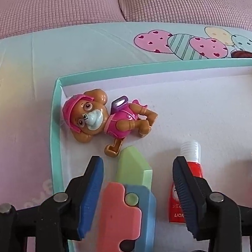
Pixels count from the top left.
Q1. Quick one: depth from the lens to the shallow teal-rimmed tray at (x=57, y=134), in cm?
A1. Around 15.9 centimeters.

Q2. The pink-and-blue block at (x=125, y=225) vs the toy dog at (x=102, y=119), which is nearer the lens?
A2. the pink-and-blue block

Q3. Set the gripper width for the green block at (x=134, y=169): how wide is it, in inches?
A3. I'd estimate 1.1 inches.

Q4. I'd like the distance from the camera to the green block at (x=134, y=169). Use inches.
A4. Looks like 5.9 inches.

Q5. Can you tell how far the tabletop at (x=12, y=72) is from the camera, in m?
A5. Its depth is about 0.217 meters.

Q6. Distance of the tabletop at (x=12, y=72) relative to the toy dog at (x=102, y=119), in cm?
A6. 16.2 centimeters

